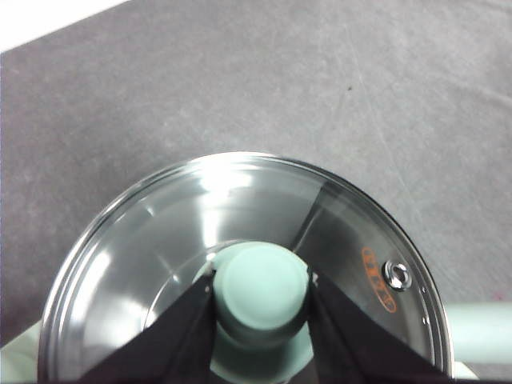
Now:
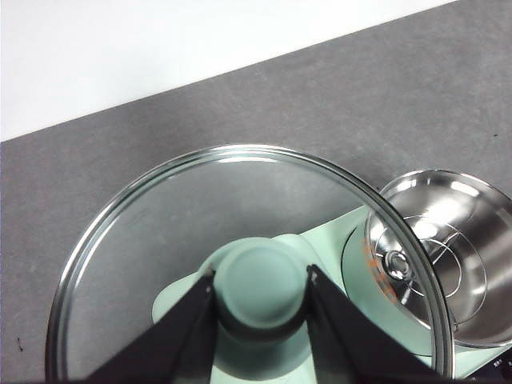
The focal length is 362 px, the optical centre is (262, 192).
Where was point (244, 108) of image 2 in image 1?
out of view
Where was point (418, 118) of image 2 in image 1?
[248, 86]
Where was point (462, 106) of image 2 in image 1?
[304, 60]
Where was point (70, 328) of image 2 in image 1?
moved
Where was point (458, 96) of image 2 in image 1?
[296, 49]
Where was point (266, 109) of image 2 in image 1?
[16, 116]
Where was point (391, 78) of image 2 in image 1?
[207, 40]
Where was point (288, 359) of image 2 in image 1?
moved
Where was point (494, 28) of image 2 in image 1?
out of view
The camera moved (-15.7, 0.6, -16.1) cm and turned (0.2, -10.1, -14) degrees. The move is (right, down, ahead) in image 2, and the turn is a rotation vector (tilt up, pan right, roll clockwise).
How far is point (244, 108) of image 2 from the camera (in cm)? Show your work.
Match in image 1: out of view, so can't triangulate
Depth by eye: about 55.4 cm
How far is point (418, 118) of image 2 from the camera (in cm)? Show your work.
Match in image 1: (248, 86)
Lens distortion: small
With the camera's turn undone = (248, 86) rotated by (-0.2, 10.1, 14) degrees = (338, 93)
Disparity in x = 338 - 418 = -80 px
Pixels from centre = 338 - 262 = 76 px
Depth = (focal length * move right - pixels from centre * move ahead) / disparity = (362 * (-15.7) - 76 * (-16.1)) / (-80) = (-5683.4 - (-1223.6)) / (-80) = -4459.8 / (-80) = 55.7 cm
